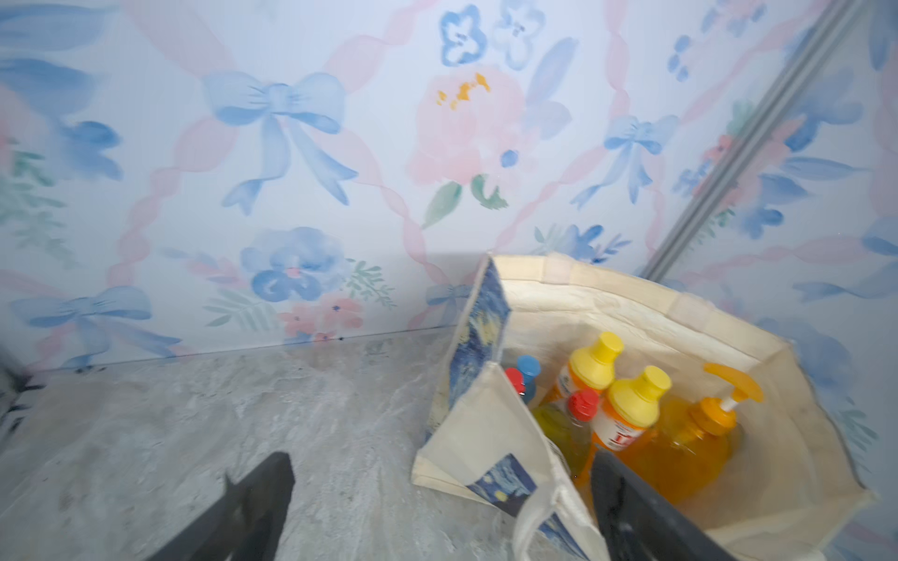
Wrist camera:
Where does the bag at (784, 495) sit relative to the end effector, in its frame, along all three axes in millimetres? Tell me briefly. About 310 mm right, 199 mm down and 111 mm forward.
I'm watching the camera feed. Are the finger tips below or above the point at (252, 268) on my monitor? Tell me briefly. In the frame, the finger tips are below the point at (252, 268).
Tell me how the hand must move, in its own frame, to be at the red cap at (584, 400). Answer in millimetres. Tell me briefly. You'd move 155 mm right, 171 mm down and 190 mm forward.
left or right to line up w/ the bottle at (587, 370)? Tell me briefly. Right for the bottle at (587, 370).
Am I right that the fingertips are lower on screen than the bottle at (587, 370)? Yes.
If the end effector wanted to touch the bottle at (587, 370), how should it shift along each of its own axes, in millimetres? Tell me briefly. You'd move 174 mm right, 167 mm down and 230 mm forward.
